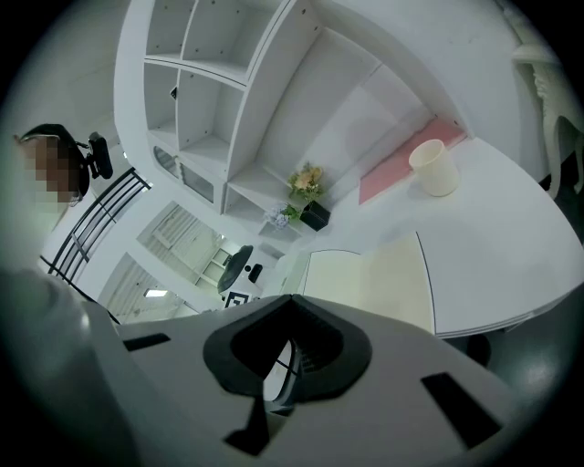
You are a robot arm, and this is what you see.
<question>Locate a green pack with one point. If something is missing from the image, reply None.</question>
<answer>None</answer>
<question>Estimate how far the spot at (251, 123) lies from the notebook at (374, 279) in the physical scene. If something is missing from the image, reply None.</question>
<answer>about 607 millimeters</answer>
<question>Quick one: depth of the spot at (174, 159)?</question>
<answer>about 557 millimeters</answer>
